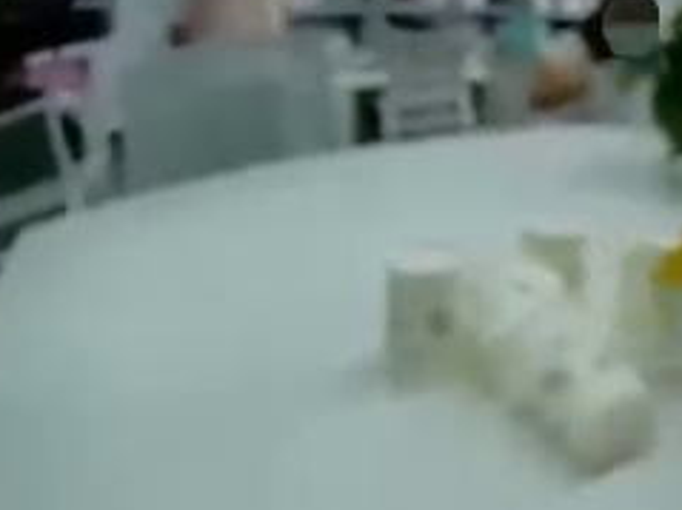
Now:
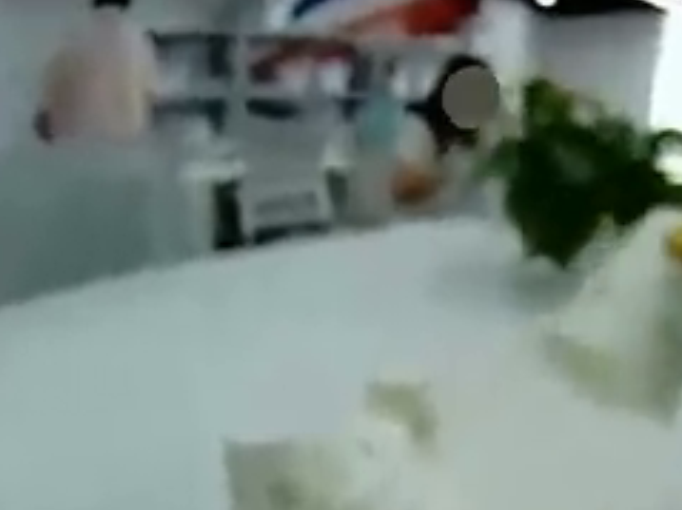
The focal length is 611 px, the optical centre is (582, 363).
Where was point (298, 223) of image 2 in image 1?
[440, 128]
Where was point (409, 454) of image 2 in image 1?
[559, 298]
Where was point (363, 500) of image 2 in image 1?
[511, 333]
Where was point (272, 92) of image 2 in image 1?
[412, 7]
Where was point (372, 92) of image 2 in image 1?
[513, 8]
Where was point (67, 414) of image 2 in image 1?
[217, 272]
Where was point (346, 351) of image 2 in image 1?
[498, 225]
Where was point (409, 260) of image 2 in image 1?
[557, 155]
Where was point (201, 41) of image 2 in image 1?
out of view
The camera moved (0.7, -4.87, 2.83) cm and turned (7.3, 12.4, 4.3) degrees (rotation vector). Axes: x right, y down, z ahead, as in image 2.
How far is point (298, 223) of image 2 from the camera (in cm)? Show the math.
Same point in image 1: (440, 128)
Lens distortion: too large to triangulate
Depth by eye ≈ 269.2 cm
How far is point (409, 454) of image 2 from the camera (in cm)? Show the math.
Same point in image 1: (559, 298)
Lens distortion: too large to triangulate
Depth by eye ≈ 36.8 cm
